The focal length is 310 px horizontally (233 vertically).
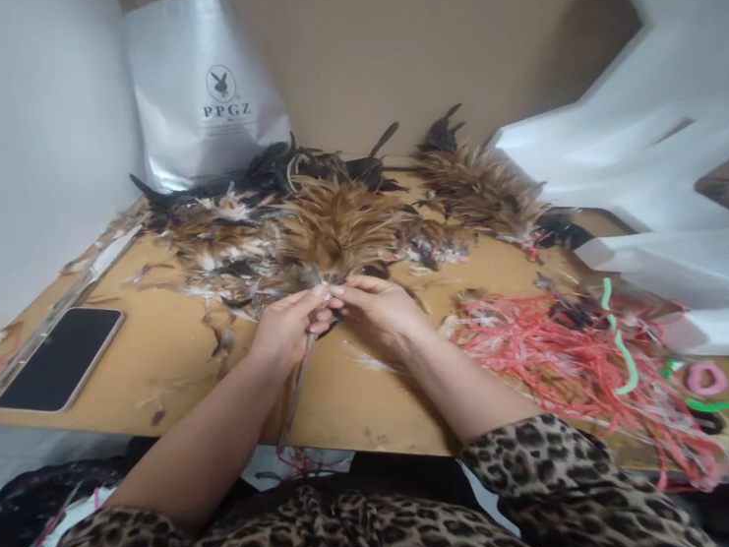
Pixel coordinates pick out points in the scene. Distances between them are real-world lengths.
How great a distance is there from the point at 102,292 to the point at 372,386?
1.379ft

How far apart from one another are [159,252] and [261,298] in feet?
0.738

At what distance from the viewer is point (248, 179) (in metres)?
0.554

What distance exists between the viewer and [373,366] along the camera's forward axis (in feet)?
1.255

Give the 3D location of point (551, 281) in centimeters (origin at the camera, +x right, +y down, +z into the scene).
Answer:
(27.6, 1.9, 55.4)

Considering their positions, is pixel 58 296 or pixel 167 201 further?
pixel 167 201

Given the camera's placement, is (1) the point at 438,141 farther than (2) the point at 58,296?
Yes

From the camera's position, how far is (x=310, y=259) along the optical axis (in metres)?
0.332

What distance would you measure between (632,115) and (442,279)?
0.579m

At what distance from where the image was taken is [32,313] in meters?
0.338

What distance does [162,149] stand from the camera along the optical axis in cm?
49.4

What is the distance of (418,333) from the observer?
0.319 m

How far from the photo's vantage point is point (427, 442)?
1.080 ft

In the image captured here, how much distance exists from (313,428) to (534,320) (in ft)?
1.101

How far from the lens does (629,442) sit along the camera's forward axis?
382mm

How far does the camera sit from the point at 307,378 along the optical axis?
35.6 centimetres

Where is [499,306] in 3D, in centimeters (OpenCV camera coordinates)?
(17.8, 6.2, 47.9)

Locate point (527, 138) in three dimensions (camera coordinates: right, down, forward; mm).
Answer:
(333, -383, 773)

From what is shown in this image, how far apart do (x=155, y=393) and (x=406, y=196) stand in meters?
0.647

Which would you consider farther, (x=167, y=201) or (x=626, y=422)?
(x=167, y=201)

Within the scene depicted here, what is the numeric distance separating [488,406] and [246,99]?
0.635 m

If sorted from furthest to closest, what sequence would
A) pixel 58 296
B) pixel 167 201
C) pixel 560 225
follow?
pixel 560 225
pixel 167 201
pixel 58 296

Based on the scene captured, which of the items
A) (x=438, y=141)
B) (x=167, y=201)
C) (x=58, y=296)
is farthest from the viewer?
(x=438, y=141)
